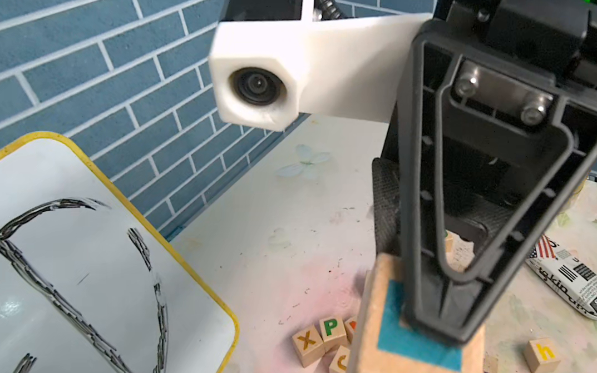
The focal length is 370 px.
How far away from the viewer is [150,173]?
0.621 metres

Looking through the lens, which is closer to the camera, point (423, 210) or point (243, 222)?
point (423, 210)

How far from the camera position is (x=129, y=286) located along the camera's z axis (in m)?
0.382

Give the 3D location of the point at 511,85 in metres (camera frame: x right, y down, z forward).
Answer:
(0.060, -0.027, 0.095)

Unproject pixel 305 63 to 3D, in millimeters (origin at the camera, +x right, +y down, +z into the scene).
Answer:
(3, -38, 126)

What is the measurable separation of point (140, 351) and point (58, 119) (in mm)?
273

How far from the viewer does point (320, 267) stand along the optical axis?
576mm

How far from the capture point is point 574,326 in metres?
0.444

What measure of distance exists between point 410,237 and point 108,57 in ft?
1.719

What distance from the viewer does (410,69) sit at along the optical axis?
0.352 ft

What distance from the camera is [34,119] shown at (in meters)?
0.477

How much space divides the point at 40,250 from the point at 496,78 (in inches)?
13.92

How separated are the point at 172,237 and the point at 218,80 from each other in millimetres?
589

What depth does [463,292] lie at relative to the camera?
0.279 ft

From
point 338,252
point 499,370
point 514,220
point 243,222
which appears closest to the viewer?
point 514,220

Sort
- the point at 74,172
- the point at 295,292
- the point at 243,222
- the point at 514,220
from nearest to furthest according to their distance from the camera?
the point at 514,220
the point at 74,172
the point at 295,292
the point at 243,222

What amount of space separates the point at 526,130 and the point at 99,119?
1.764 ft

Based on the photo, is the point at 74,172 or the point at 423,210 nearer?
the point at 423,210

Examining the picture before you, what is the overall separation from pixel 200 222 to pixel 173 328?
0.921 feet

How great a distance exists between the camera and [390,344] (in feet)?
0.280

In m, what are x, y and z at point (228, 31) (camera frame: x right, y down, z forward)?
(-0.020, -0.046, 0.124)

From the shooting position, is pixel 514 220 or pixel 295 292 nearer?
pixel 514 220

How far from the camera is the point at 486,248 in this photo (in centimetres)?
8.9
